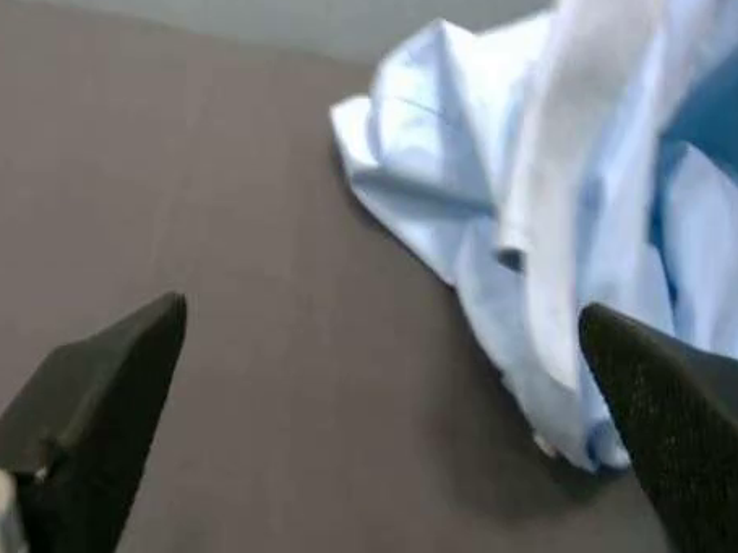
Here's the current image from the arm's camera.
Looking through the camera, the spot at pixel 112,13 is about 0.49m away.
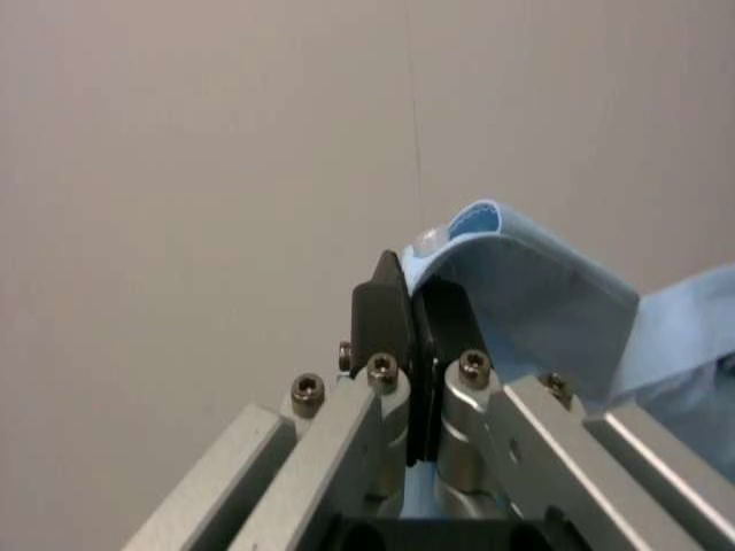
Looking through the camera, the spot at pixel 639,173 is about 0.61m away.
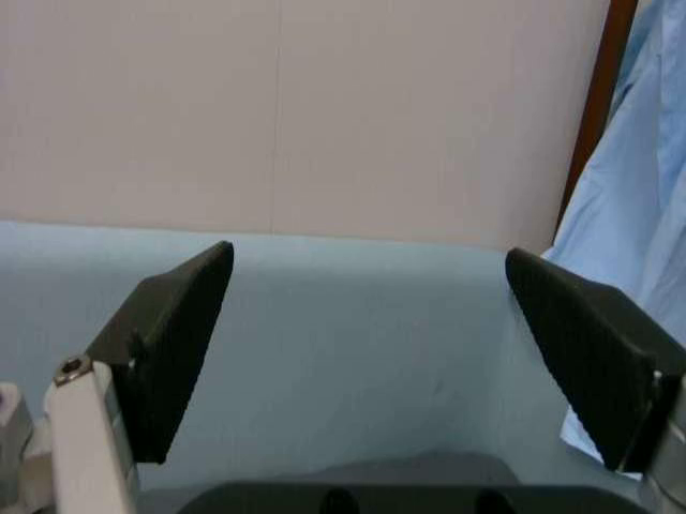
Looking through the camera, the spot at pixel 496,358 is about 0.83m away.
